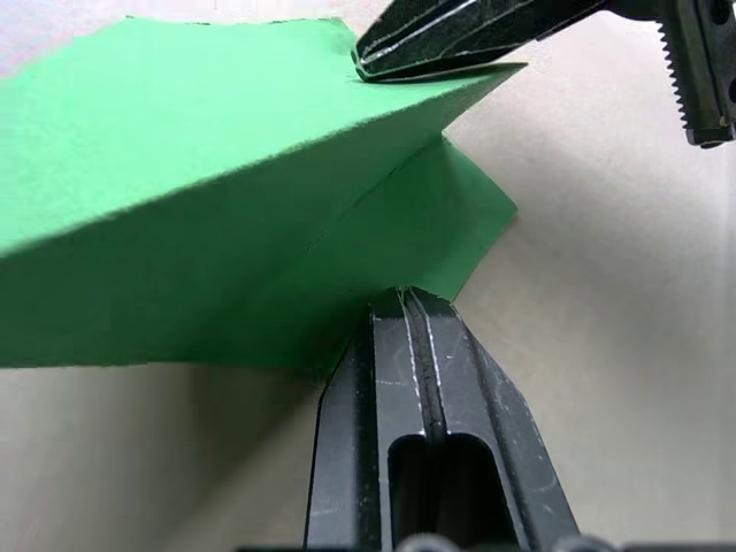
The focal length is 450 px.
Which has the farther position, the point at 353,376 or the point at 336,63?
the point at 336,63

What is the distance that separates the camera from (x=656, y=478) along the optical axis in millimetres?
103

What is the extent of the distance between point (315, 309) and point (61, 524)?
0.175ft

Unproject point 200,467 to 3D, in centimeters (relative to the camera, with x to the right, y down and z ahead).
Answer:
(-2.9, 3.4, 7.8)

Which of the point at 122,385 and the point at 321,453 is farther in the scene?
the point at 122,385

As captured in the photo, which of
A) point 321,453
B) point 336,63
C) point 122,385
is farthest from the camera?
point 336,63

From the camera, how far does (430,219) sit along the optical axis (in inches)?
4.61

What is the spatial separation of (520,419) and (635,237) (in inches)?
4.55

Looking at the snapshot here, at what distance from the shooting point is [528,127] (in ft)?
0.509

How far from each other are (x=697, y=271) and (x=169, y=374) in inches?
6.57

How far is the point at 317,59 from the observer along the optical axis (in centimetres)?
10.9

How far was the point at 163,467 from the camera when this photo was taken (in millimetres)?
77

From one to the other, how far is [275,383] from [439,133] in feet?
0.275

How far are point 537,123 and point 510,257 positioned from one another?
6.5 centimetres

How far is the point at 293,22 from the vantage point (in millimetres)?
130

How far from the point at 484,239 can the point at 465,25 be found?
52 mm

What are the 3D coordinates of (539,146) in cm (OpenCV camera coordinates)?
(5.8, -4.3, 15.2)

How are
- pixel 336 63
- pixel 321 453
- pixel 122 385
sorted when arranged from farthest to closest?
1. pixel 336 63
2. pixel 122 385
3. pixel 321 453

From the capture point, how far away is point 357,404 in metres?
0.063

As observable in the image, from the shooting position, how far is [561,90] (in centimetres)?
17.8

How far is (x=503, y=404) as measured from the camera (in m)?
0.063

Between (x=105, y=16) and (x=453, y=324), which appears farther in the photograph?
(x=105, y=16)

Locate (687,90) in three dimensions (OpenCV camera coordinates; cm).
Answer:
(8.0, -4.6, 11.2)
